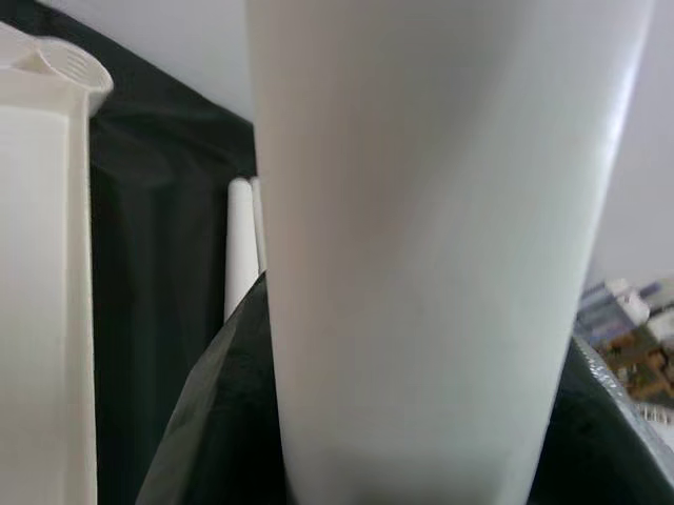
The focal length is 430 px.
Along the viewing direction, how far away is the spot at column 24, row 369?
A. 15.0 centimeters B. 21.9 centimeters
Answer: B.
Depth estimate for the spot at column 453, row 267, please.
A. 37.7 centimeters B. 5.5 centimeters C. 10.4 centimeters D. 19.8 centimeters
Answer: B.
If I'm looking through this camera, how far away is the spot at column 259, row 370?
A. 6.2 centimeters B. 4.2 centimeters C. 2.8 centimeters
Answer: A.
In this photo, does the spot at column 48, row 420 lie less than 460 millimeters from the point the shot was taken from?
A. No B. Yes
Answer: B.
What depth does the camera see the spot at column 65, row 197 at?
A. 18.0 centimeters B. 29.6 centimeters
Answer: B.
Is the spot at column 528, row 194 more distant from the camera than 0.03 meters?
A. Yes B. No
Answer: A.
